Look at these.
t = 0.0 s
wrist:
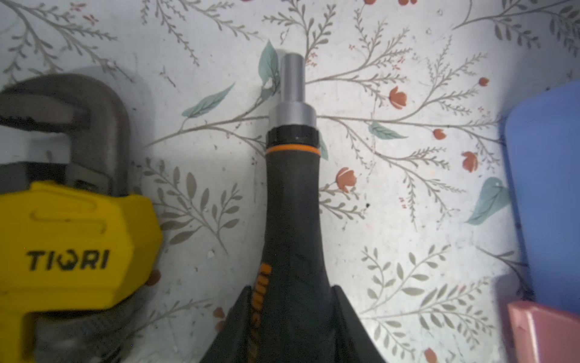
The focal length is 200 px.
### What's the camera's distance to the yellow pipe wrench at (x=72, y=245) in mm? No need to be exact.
The photo places the yellow pipe wrench at (x=72, y=245) at a depth of 71 millimeters.

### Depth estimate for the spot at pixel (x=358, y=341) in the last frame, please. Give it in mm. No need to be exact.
Measured from the camera, the spot at pixel (x=358, y=341) in the last frame is 63 millimeters away.

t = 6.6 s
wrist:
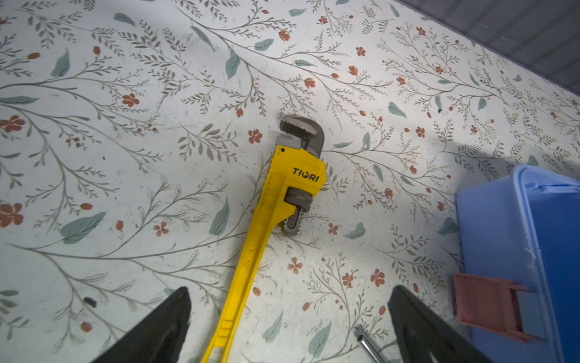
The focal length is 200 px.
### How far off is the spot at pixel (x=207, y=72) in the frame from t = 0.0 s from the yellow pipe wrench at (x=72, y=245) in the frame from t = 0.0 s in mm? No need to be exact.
From the yellow pipe wrench at (x=72, y=245) in the frame from t = 0.0 s to the spot at pixel (x=207, y=72) in the frame from t = 0.0 s it is 85 millimeters.

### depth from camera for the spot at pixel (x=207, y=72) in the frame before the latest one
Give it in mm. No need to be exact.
The spot at pixel (x=207, y=72) in the frame before the latest one has a depth from the camera of 102 millimeters.

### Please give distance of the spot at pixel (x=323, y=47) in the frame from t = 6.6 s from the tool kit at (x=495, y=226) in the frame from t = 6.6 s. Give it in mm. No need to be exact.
distance from the spot at pixel (x=323, y=47) in the frame from t = 6.6 s to the tool kit at (x=495, y=226) in the frame from t = 6.6 s is roughly 292 millimeters

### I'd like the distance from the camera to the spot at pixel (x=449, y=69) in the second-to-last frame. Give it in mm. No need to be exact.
From the lens, the spot at pixel (x=449, y=69) in the second-to-last frame is about 121 millimeters away.

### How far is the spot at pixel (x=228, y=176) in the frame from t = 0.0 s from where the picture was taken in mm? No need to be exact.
The estimated depth of the spot at pixel (x=228, y=176) in the frame from t = 0.0 s from the camera is 101 millimeters.

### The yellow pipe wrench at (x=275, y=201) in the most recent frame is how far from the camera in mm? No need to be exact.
The estimated depth of the yellow pipe wrench at (x=275, y=201) in the most recent frame from the camera is 196 millimeters.

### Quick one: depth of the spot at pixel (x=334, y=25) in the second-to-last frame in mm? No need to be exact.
The photo places the spot at pixel (x=334, y=25) in the second-to-last frame at a depth of 112 millimeters.

